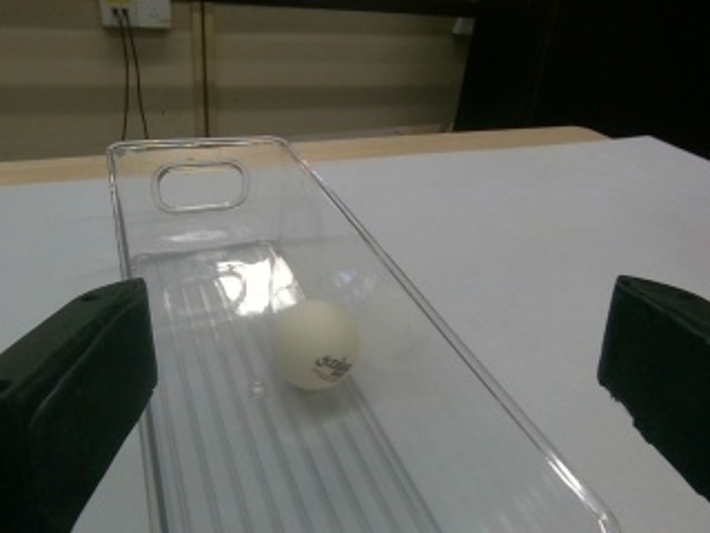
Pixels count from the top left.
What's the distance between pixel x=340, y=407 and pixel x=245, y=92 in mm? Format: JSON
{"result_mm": 1449}

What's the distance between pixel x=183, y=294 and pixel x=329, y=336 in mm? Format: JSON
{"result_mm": 108}

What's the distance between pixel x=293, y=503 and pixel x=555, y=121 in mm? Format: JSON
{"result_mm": 1390}

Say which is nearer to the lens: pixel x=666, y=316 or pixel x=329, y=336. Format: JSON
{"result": "pixel x=666, y=316"}

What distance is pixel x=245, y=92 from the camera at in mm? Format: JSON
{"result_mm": 1493}

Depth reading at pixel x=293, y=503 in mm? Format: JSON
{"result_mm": 186}

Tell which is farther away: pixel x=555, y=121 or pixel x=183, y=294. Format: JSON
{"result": "pixel x=555, y=121"}

